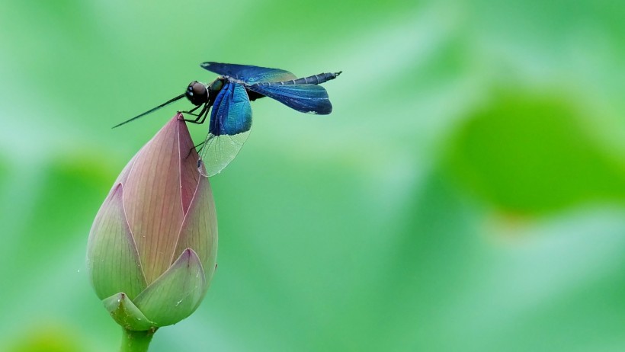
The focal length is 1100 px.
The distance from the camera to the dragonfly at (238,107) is 11in.
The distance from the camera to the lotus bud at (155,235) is 10in.
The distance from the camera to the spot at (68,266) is 14in.
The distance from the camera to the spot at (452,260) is 14in.
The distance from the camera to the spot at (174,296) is 10in.
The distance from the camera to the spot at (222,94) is 11in.
